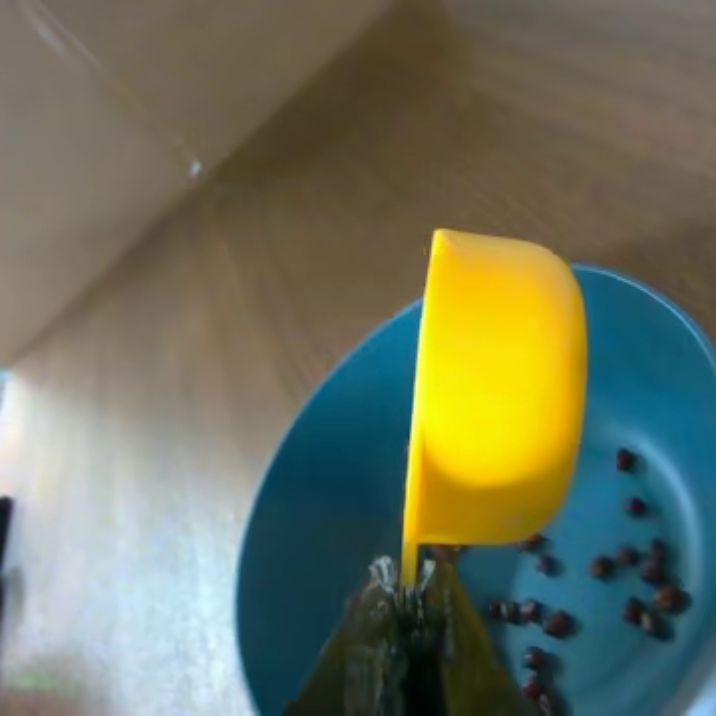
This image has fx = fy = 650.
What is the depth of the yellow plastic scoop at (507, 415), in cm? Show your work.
Actual size ≈ 2.6 cm
Edge pixels: (414, 407), (581, 422)
Apparent size = sqrt((581 - 414)^2 + (422 - 407)^2) = 168 px
Depth = focal length * actual size / apparent size = 650 * 2.6 / 168 = 10.1 cm
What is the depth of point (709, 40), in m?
0.42
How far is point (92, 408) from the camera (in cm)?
64.1
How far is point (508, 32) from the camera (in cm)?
60.4
